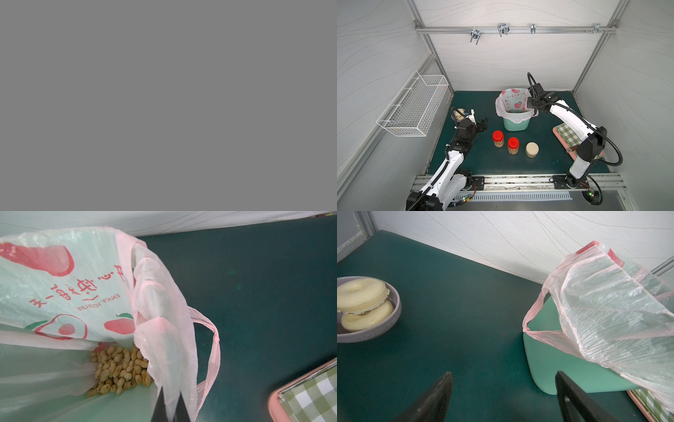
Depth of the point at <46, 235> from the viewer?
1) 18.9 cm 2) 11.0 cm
2
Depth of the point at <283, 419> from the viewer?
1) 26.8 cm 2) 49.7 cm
1
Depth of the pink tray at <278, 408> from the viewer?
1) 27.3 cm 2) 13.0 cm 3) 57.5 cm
1
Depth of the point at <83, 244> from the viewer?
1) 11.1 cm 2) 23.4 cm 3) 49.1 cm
1
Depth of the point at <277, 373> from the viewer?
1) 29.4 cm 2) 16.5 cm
1
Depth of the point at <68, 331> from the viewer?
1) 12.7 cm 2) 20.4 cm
2
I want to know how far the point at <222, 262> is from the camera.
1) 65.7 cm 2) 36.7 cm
2
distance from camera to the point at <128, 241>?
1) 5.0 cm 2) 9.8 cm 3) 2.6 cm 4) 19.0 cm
2
